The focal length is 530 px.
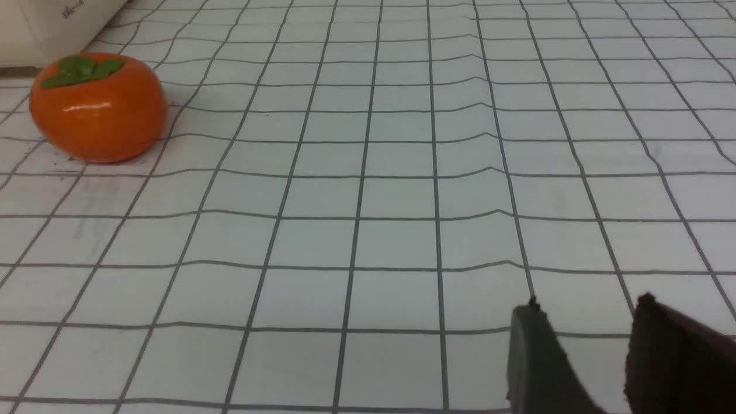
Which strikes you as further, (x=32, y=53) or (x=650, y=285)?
(x=32, y=53)

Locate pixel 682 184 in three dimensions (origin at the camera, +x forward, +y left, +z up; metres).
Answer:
(0.337, -0.202, 0.014)

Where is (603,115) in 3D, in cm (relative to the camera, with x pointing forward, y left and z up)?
(39.9, -17.8, 6.9)

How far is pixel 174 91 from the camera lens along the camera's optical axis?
456 millimetres

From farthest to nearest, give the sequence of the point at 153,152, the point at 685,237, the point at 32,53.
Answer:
the point at 32,53, the point at 153,152, the point at 685,237

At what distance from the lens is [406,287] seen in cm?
28.7

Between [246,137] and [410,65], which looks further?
[410,65]

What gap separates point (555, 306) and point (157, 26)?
0.490 metres

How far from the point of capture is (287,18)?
562 mm

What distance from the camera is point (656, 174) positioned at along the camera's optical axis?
1.136 feet

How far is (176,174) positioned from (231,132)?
5.7 cm

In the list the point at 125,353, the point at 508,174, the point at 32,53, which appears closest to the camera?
the point at 125,353

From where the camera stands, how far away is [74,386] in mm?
254

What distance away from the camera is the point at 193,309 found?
0.933 feet

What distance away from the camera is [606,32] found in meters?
0.501

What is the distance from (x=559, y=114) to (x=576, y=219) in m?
0.117

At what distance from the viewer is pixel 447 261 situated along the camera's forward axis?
29.9 centimetres

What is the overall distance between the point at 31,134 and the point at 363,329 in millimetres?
324

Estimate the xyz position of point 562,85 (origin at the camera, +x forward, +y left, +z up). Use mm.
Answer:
(434, -160, 100)

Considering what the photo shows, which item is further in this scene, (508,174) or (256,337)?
(508,174)

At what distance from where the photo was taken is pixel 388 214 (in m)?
0.330

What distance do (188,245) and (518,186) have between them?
210 millimetres

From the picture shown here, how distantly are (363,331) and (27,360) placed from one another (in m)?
0.167
